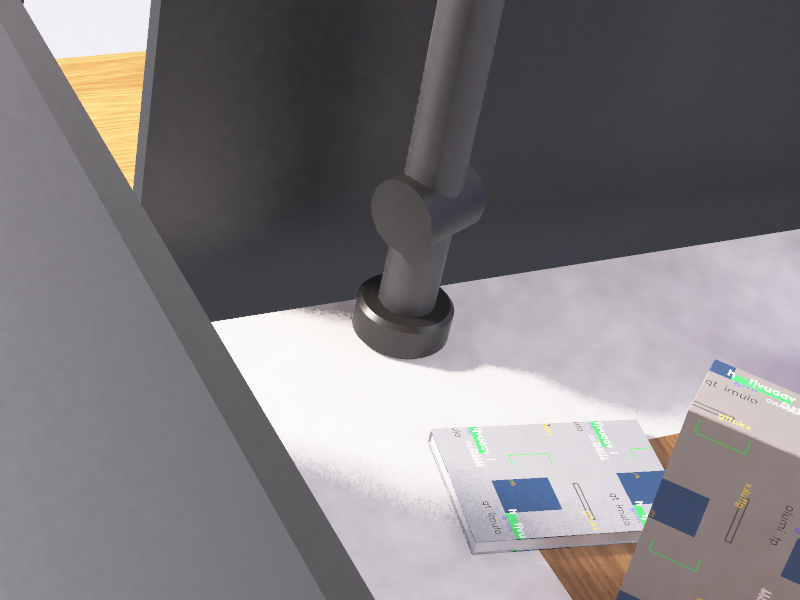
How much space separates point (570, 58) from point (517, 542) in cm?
47.3

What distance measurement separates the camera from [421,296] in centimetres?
132.6

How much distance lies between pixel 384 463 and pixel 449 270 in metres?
0.338

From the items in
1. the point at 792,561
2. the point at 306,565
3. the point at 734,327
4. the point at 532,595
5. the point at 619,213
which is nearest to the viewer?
the point at 306,565

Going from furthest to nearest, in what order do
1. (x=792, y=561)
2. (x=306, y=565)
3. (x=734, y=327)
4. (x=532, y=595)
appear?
(x=734, y=327) > (x=532, y=595) > (x=792, y=561) > (x=306, y=565)

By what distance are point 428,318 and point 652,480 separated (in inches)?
9.10

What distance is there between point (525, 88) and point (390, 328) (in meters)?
0.267

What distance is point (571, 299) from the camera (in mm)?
1461

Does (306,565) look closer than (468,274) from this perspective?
Yes

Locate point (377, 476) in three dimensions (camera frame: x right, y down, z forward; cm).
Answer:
(-1.7, 13.6, 122.7)

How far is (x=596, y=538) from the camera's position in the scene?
1.206 m

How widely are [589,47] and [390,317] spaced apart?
0.318 metres

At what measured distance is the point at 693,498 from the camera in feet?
3.429

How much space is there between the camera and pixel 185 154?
4.282ft

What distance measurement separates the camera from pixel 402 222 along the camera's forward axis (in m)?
1.276

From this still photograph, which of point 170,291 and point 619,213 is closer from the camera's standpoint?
point 170,291

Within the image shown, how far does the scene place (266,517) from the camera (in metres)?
0.705

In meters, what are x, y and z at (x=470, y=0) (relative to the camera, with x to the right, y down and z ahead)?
(0.052, -0.219, 1.166)

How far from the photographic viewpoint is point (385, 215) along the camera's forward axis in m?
1.286

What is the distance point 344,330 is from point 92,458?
0.447m

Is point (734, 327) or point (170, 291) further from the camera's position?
point (734, 327)

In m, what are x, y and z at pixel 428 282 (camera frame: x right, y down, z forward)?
(0.024, -0.014, 1.319)

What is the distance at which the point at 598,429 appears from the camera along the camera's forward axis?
4.257ft
